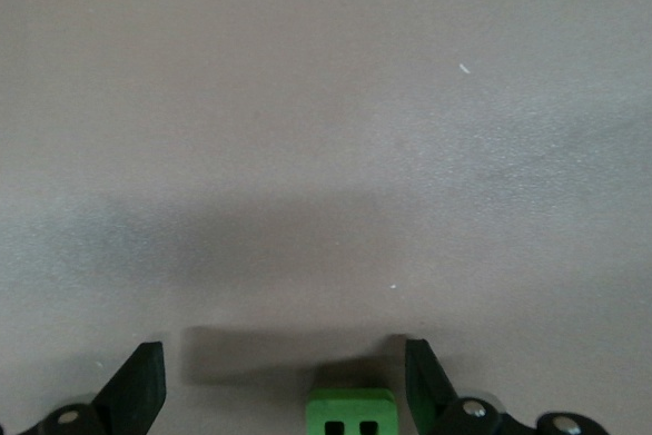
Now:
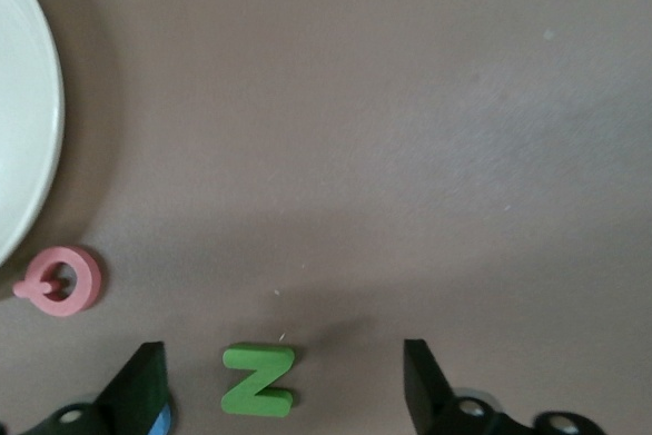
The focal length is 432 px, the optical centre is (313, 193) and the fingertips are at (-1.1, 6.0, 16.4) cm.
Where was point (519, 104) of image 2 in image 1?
[418, 154]
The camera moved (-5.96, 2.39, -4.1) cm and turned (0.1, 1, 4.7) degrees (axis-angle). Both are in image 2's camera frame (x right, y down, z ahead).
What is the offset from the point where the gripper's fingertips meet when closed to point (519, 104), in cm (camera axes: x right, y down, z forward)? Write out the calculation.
Same point in image 1: (418, 154)
Lens distortion: small
Corrected for the turn = (418, 154) rotated by (-0.1, -1, -4.7) degrees = (407, 147)
Disparity in x = 407 - 519 = -112 px
Pixels from centre = 407 - 313 = 94 px
Depth = (focal length × move right - pixels from centre × move ahead) / disparity = (432 × (-5.96) - 94 × (-4.1)) / (-112) = (-2574.72 - (-385.4)) / (-112) = -2189.32 / (-112) = 19.5 cm
Right of the camera = (x - centre x) × depth / focal length = (519 - 313) × 19.5 / 432 = 9.3 cm
Down from the camera = (y - centre y) × depth / focal length = (104 - 193) × 19.5 / 432 = -4.0 cm
Offset = (right, down, depth) - fingertips = (9.3, -4.0, 19.5) - (-1.1, 6.0, 16.4) = (10.4, -10.0, 3.1) cm
Between the fingers? no
